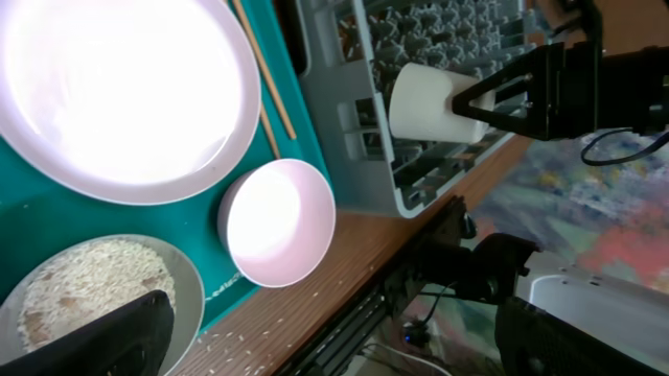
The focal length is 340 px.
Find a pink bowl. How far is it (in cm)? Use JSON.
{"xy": [277, 213], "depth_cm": 35.5}
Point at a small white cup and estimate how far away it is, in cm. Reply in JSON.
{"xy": [423, 119], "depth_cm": 31.5}
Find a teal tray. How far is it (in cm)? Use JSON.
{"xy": [52, 217], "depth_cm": 23.5}
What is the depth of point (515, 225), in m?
0.969
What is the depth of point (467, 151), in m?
0.468
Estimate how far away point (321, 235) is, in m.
0.353
